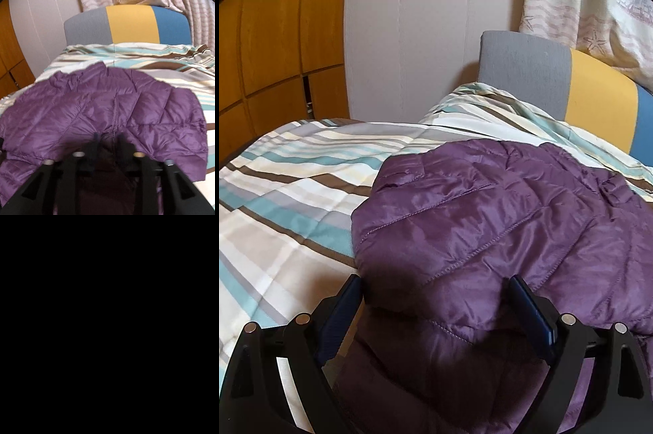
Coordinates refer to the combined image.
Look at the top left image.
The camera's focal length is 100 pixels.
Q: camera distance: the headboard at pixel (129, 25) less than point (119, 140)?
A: No
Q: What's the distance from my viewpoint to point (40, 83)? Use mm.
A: Roughly 269 millimeters
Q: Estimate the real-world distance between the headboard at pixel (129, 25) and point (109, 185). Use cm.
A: Roughly 87.8 centimeters
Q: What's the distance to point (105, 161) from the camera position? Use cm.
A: Roughly 11.2 centimeters
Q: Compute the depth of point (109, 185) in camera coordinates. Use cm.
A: Roughly 9.0 centimeters
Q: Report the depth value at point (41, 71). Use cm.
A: Roughly 126.7 centimeters
